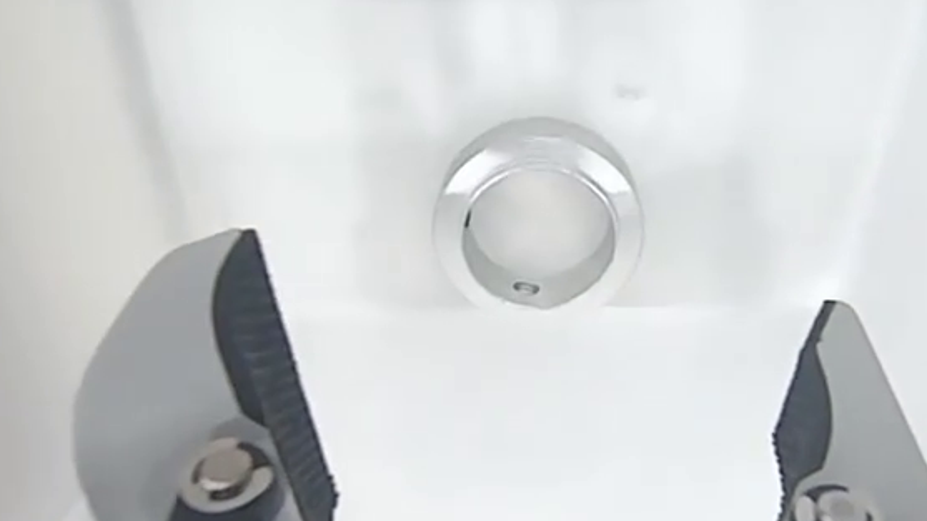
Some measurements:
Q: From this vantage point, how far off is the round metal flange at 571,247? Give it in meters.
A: about 0.197 meters
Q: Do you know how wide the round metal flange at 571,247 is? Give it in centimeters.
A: about 4.8 centimeters
